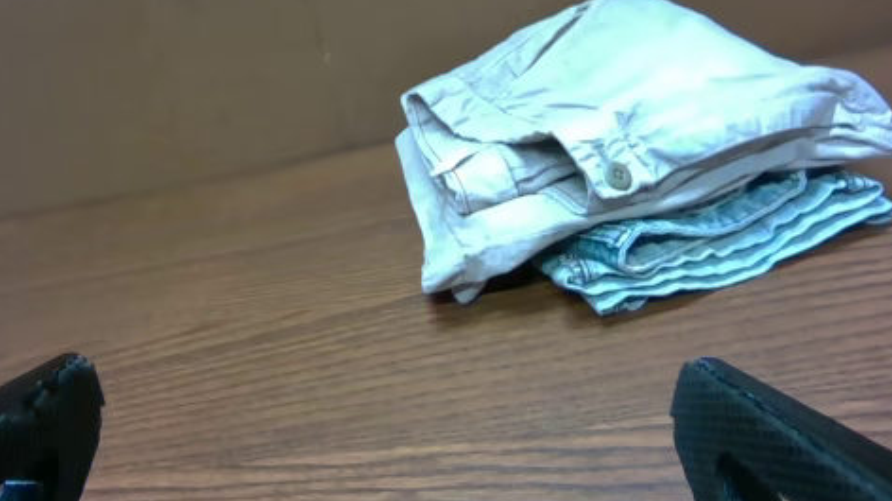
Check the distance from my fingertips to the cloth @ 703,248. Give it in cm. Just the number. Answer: 31.1
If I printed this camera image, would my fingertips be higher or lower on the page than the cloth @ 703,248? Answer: lower
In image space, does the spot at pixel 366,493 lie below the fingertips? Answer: yes
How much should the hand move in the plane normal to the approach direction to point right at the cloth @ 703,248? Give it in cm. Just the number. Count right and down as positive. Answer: [18.0, 11.7]
